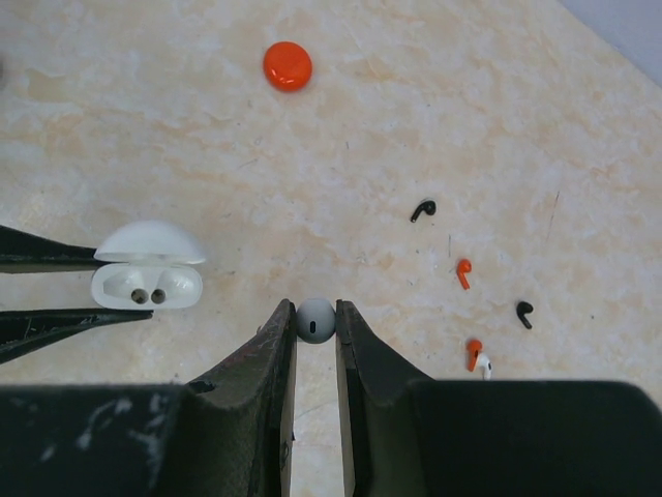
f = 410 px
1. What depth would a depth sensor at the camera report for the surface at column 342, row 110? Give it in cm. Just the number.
42.5
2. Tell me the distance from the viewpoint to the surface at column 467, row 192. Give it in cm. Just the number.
45.2
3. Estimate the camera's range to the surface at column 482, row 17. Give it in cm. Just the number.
48.7
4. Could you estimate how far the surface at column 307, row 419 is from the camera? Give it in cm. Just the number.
37.8
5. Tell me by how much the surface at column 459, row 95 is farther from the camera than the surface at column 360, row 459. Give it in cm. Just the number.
40.3
